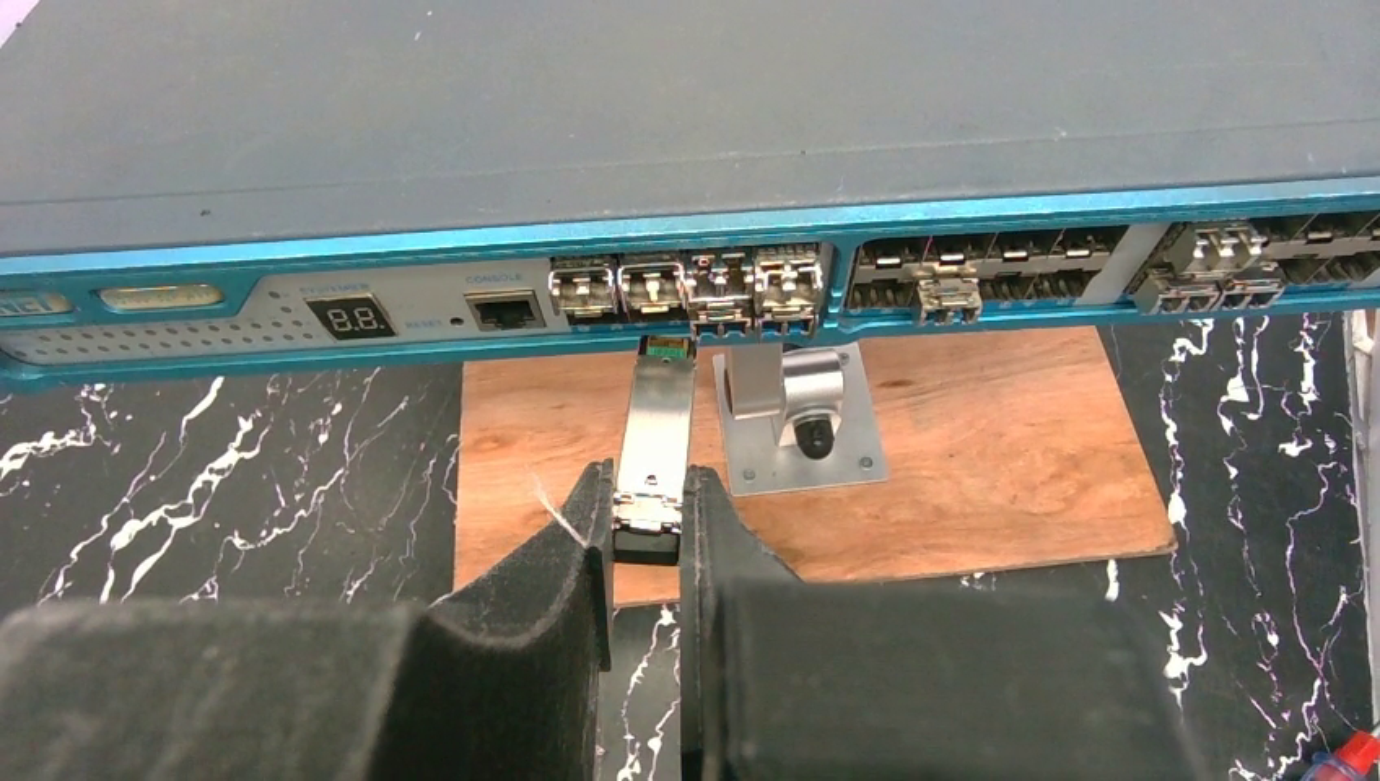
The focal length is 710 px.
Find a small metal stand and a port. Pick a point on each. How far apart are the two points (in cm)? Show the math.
Small metal stand: pixel (793, 391), depth ≈ 40.0 cm
Port: pixel (581, 283), depth ≈ 14.6 cm
Offset across the image ≈ 8.3 cm
Depth offset = 40.0 - 14.6 = 25.4 cm
Total distance = √(offset across the image² + depth offset²) = √(8.3² + 25.4²) = 26.7 cm
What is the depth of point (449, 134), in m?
0.158
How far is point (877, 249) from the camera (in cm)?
15.5
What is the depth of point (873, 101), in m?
0.158
